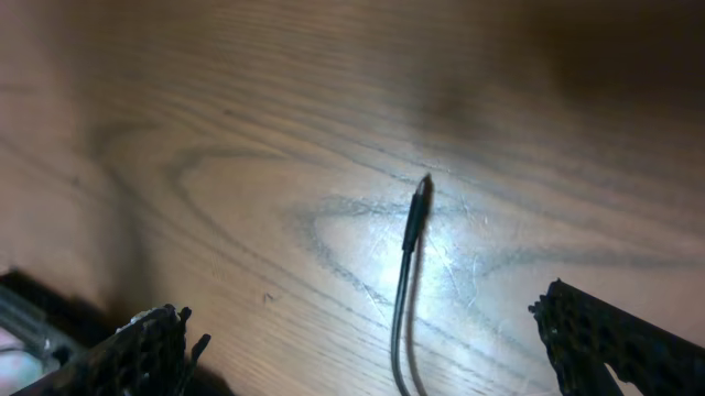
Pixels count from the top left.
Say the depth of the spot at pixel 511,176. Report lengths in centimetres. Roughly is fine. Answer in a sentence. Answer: The distance between the lens and the spot at pixel 511,176 is 17 centimetres.
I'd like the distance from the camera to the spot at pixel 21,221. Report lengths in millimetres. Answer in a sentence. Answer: The estimated depth of the spot at pixel 21,221 from the camera is 352 millimetres.
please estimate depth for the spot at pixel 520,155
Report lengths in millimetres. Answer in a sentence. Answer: The camera sees the spot at pixel 520,155 at a depth of 162 millimetres.
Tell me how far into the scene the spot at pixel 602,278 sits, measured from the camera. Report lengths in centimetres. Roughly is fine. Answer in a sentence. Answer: The spot at pixel 602,278 lies at roughly 16 centimetres from the camera.
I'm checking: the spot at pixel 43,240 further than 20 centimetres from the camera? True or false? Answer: True
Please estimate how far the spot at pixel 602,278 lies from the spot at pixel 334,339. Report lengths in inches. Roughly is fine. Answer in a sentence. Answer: From the spot at pixel 602,278 to the spot at pixel 334,339 it is 6 inches.
